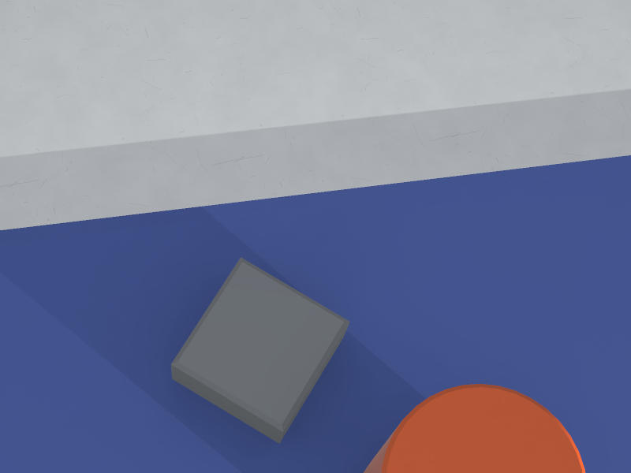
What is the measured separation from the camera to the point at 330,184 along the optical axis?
6.627 feet

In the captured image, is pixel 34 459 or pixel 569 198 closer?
pixel 34 459

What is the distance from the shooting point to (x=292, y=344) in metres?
0.335

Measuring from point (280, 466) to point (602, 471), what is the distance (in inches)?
3.48

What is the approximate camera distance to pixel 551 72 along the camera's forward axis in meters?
2.122

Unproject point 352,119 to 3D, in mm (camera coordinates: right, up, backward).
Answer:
(59, 189, -2061)

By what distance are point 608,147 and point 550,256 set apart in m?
1.769

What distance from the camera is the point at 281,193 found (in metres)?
2.008

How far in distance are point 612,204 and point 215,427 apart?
13.4cm

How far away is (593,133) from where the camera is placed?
2091 millimetres

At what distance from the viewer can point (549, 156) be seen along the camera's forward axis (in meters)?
2.070

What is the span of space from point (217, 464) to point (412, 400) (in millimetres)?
56

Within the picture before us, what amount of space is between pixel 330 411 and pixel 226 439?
29mm

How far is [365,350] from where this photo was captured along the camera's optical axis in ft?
1.168

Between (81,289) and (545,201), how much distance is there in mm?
137

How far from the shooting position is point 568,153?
2.075m

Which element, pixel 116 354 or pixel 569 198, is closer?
pixel 116 354

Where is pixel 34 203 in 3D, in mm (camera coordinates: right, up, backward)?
(-433, 50, -1967)

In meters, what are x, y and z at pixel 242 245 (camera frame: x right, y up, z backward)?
(-0.021, -0.003, -0.363)

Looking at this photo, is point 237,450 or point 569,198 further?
point 569,198

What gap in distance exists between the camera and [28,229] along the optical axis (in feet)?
1.179
